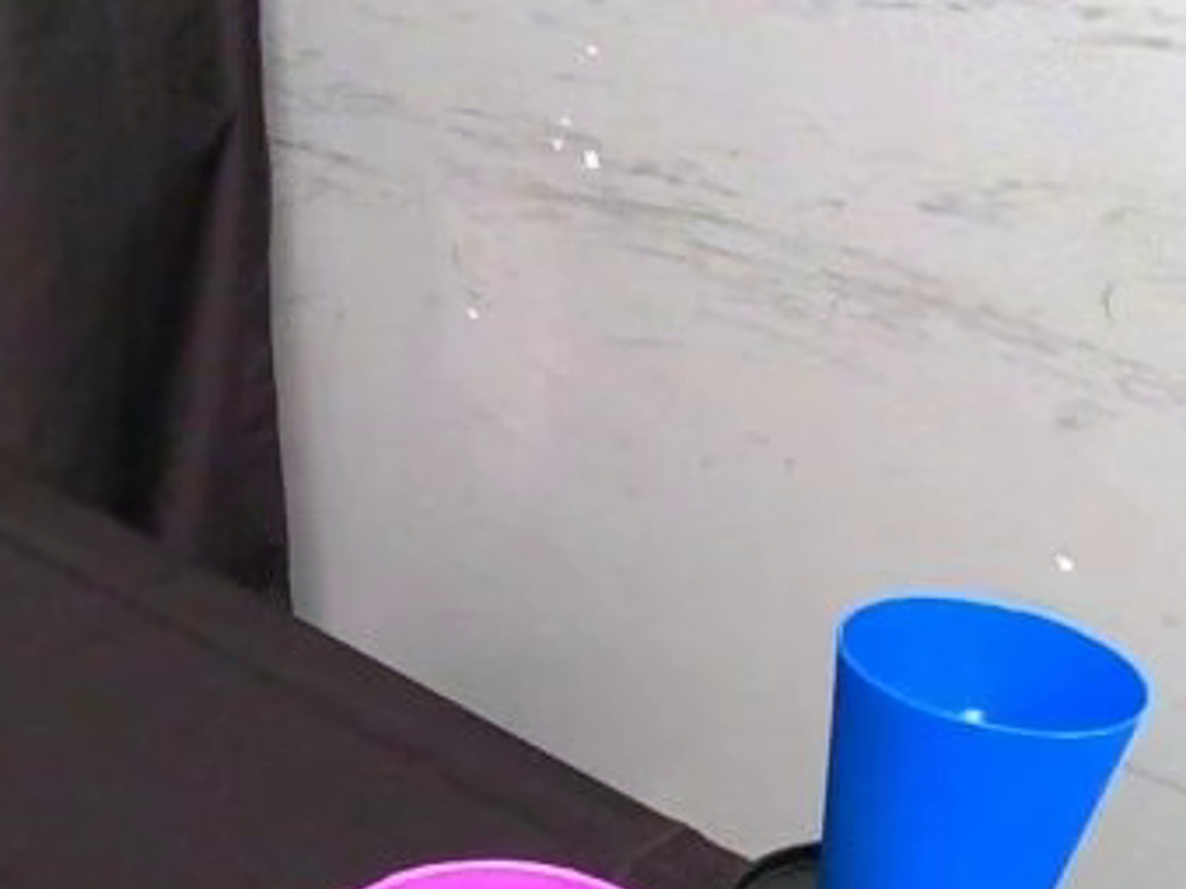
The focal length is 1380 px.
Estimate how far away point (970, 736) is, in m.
0.27
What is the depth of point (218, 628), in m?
0.65
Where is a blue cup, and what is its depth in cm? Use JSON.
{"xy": [946, 736], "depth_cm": 26.9}
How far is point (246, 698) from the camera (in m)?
0.60
